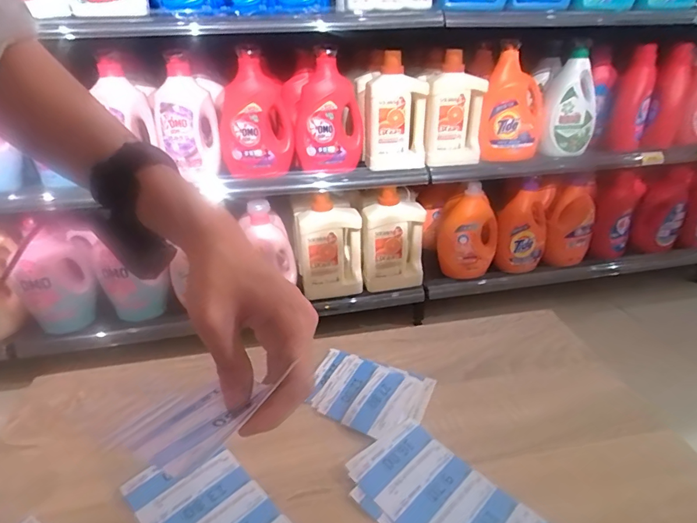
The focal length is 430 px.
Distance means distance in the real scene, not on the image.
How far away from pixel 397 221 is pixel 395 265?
0.160 m

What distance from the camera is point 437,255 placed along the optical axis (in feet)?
5.130

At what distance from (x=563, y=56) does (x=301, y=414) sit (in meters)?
1.459

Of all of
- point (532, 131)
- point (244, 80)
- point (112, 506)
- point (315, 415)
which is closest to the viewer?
point (112, 506)

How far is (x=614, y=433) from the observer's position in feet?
1.314

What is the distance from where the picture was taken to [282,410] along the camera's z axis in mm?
244

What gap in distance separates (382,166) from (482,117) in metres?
0.372

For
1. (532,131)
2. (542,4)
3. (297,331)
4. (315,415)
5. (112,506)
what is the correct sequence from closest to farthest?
(297,331) → (112,506) → (315,415) → (542,4) → (532,131)

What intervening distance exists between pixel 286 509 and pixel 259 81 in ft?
3.530

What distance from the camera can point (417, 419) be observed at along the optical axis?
0.406 m

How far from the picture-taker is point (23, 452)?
380 millimetres

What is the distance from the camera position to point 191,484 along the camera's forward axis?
1.158ft

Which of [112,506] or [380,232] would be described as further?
[380,232]

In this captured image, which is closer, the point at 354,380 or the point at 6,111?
the point at 6,111

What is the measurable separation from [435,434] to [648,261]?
172.6cm

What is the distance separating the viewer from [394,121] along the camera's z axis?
4.042 feet

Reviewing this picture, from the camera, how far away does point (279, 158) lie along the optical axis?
118.1 centimetres

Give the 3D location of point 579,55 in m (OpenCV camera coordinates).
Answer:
(0.728, -0.652, 1.372)

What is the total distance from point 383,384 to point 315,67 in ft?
3.315

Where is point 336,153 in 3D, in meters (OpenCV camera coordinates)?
(-0.034, -0.305, 1.229)

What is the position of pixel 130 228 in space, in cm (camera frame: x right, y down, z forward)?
(-16.2, -2.5, 32.2)

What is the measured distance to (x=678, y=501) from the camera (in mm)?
339
